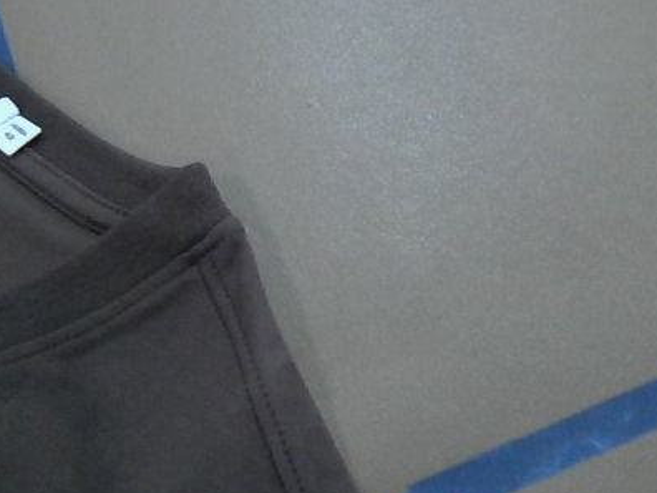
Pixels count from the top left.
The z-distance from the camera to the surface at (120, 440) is 178 mm.
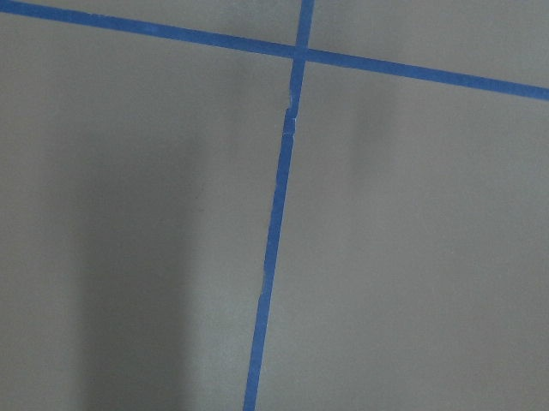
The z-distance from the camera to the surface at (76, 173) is 320 mm.
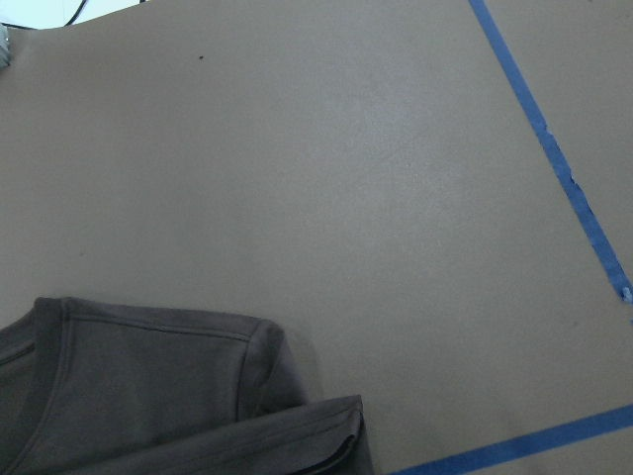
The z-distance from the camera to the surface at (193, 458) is 265 mm.
